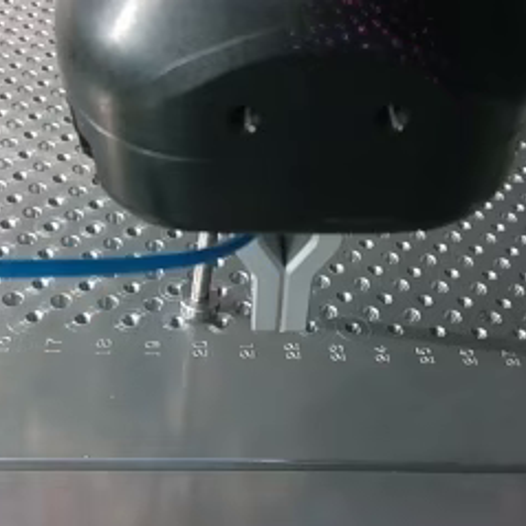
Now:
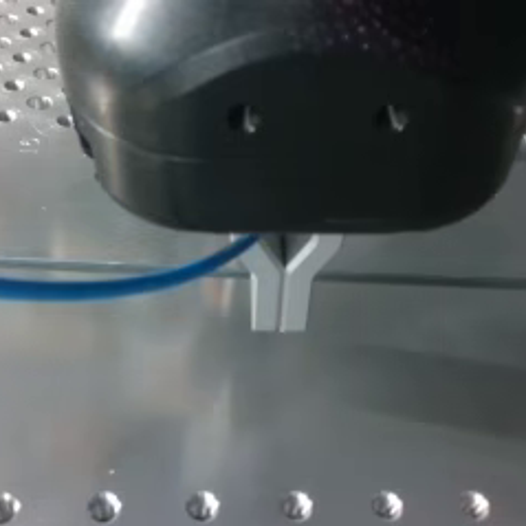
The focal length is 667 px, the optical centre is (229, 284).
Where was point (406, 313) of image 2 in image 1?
[292, 499]
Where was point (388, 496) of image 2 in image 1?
out of view
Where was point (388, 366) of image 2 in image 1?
out of view
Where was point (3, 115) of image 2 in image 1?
out of view
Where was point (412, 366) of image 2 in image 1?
out of view
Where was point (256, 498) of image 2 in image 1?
out of view
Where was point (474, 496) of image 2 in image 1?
out of view
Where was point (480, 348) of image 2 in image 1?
out of view
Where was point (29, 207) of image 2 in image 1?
out of view
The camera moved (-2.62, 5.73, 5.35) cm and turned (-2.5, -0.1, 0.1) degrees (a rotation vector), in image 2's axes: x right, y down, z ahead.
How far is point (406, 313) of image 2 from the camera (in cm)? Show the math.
Same point in image 1: (292, 499)
Lens distortion: small
With the camera's turn undone = (292, 499) rotated by (2.5, 0.1, -0.1) degrees = (293, 467)
Parallax in y = 467 - 313 = 154 px
Pixels from centre = 467 - 284 = 183 px
Depth = (focal length * move down - pixels from centre * move ahead) / parallax = (667 * 5.73 - 183 * 5.35) / 154 = (3821.91 - 979.05) / 154 = 2842.86 / 154 = 18.5 cm
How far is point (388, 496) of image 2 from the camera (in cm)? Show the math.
Same point in image 1: out of view, so can't triangulate
Depth: about 14.7 cm
